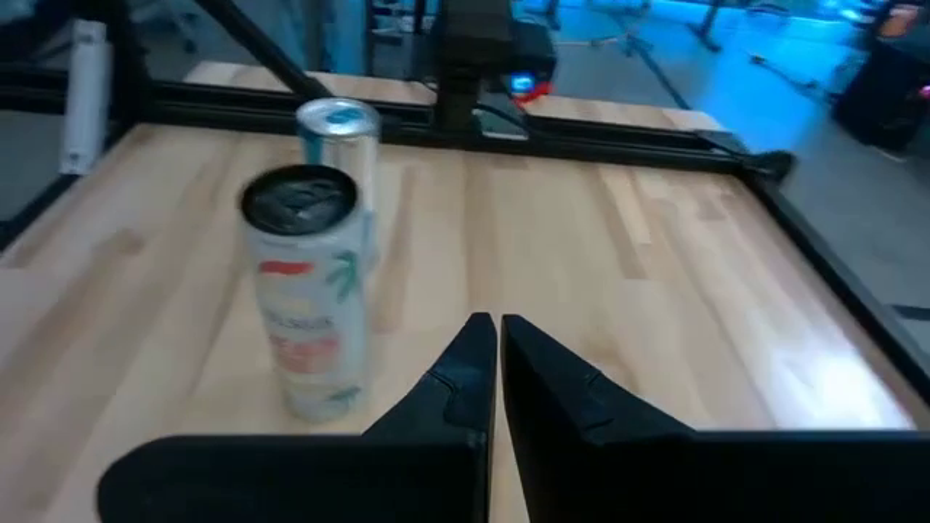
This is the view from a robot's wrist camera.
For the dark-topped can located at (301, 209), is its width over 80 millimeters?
No

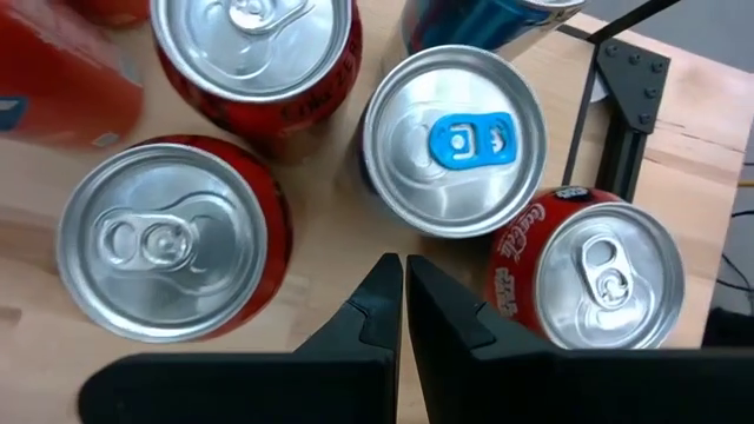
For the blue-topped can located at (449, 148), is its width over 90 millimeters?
No

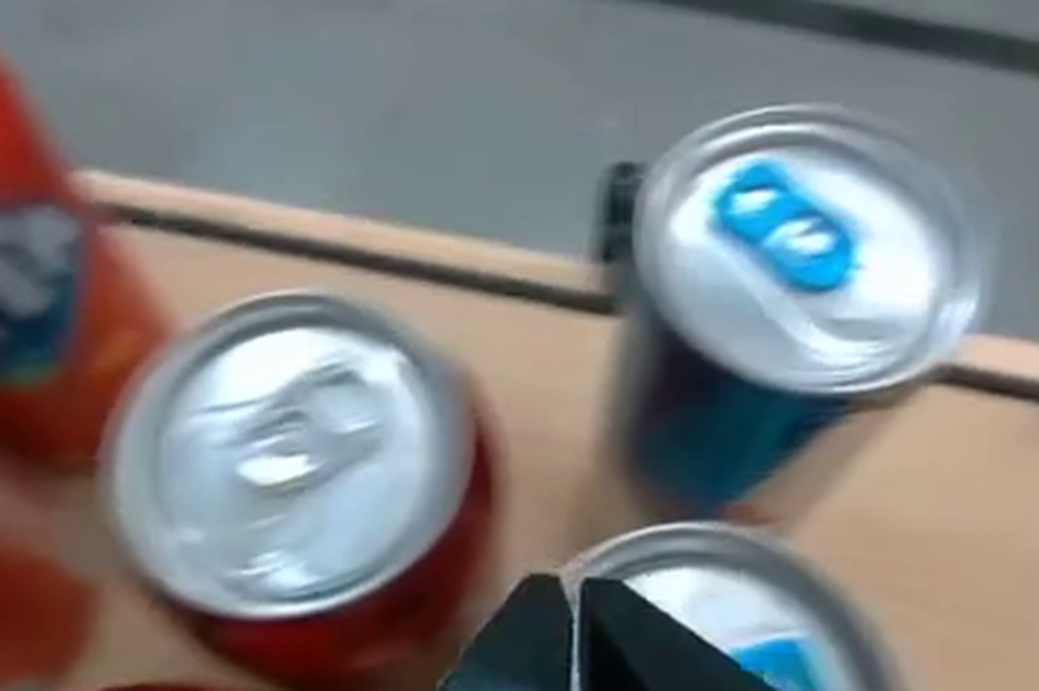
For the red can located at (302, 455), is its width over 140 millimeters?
No

